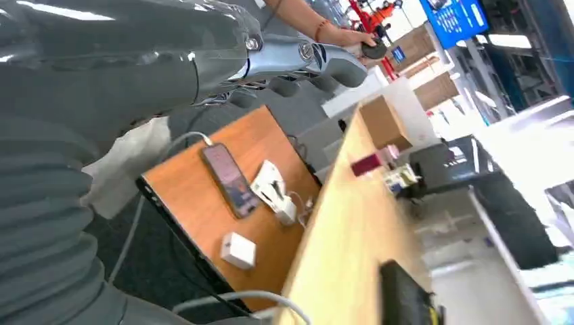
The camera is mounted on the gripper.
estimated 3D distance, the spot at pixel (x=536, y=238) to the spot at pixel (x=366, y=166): 0.510 m
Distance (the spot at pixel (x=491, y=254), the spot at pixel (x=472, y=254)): 0.054 m
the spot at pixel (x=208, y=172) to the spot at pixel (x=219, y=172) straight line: 0.019 m
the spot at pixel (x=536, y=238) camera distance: 0.805 m
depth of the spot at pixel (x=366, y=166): 0.862 m
